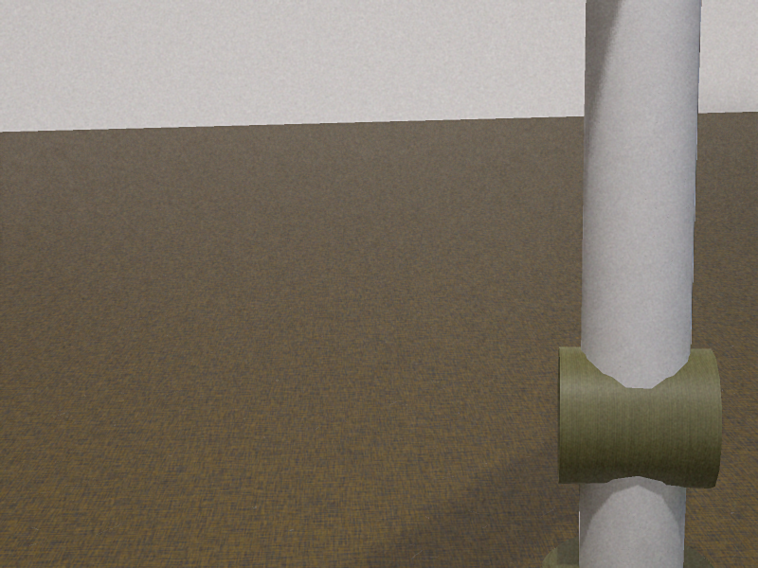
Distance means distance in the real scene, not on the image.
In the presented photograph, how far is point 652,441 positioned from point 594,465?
0.031m

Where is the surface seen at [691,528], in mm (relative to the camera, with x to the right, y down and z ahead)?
(204, 160, 712)

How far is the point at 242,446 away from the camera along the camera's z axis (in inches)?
34.60

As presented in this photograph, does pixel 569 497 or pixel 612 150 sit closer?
pixel 612 150

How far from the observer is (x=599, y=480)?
55.6 centimetres

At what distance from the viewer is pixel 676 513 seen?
1.842 ft

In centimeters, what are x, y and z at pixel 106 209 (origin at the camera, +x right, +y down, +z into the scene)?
(-55.4, -15.1, 221.5)

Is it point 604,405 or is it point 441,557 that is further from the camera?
point 441,557

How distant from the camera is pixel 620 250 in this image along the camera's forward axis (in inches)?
21.01

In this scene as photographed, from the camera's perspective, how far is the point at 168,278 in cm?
153.0

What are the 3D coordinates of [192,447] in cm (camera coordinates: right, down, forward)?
(-15.0, 13.2, 87.9)

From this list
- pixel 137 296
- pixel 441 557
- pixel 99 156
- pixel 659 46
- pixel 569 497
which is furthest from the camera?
pixel 99 156

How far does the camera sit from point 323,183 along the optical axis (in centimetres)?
255.8

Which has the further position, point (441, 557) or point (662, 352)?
point (441, 557)

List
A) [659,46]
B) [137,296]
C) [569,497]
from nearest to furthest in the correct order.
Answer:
[659,46], [569,497], [137,296]

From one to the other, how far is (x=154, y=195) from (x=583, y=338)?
1958 millimetres

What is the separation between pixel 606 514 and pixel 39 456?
1.622 feet

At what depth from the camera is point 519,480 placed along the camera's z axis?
79.7 centimetres

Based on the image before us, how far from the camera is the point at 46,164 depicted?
3.152m

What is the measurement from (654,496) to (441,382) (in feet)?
1.591

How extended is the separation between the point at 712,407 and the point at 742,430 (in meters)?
0.384

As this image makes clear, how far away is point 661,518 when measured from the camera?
1.824 ft

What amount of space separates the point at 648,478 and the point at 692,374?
0.188ft
